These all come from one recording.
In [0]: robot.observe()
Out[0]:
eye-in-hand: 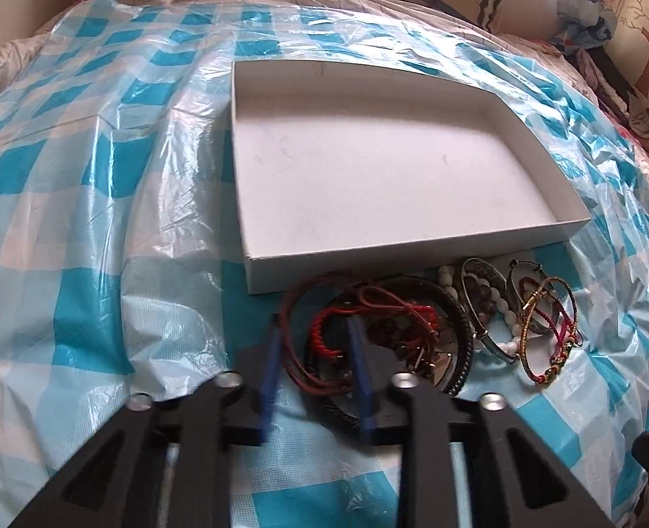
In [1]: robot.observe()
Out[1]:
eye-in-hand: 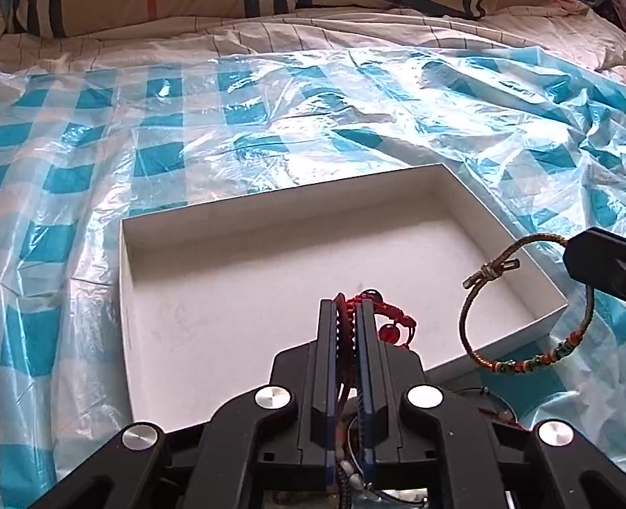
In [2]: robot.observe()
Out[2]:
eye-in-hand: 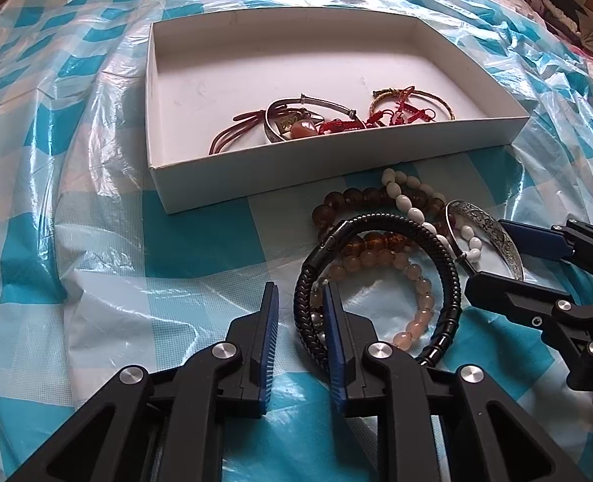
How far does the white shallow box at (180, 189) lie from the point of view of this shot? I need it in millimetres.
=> 133
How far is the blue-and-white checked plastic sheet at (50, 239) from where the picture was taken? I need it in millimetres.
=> 129
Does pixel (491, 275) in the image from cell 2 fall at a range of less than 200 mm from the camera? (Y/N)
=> Y
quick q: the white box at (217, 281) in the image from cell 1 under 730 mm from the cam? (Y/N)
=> Y
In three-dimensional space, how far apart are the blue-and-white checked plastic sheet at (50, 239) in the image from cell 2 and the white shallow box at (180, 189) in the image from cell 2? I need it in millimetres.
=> 86
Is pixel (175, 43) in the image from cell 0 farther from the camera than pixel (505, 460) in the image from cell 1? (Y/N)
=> Y
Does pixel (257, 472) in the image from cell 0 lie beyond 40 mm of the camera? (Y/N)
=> Y
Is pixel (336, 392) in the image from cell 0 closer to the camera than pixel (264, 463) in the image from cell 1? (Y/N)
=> N
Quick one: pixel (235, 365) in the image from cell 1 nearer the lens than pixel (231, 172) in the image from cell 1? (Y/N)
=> Y
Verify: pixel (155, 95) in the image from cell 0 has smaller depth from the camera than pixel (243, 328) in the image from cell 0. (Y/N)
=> N
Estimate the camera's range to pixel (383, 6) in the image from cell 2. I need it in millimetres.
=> 368
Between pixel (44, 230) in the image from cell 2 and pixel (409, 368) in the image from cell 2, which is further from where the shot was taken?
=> pixel (44, 230) in the image from cell 2
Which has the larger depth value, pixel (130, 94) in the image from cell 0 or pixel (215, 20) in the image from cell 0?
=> pixel (215, 20) in the image from cell 0
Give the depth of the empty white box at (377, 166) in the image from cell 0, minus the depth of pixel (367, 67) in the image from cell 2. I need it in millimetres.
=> -40
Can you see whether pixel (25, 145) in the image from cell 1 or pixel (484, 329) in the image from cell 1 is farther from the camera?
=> pixel (25, 145) in the image from cell 1
